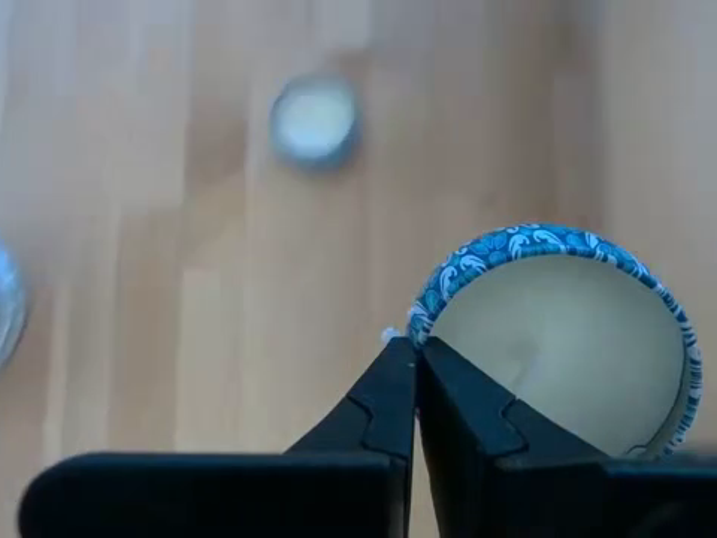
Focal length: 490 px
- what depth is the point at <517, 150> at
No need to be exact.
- It's 366 mm away.
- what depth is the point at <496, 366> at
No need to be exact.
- It's 113 mm away.
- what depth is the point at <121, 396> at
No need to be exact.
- It's 349 mm away.
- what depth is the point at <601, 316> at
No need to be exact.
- It's 104 mm away.
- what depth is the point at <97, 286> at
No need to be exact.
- It's 359 mm away.
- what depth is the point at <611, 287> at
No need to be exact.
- It's 102 mm away.
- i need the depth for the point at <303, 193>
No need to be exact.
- The camera is 365 mm from the point at <303, 193>.
